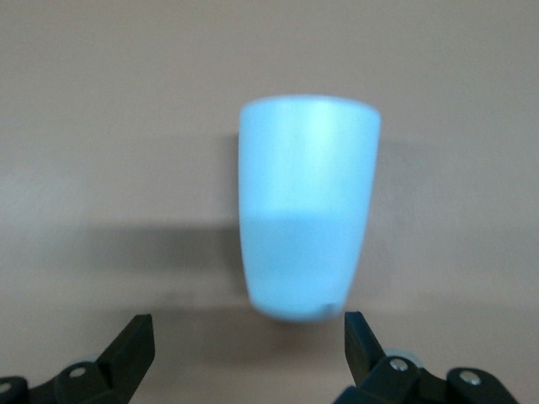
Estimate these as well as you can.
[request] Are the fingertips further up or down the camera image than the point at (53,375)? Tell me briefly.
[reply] In the camera image, the fingertips appear further up.
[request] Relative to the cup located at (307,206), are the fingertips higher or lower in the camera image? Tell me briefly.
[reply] In the camera image, the fingertips appear lower than the cup located at (307,206).
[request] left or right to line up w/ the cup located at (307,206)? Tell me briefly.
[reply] For alignment with the cup located at (307,206), the direction of travel is right.
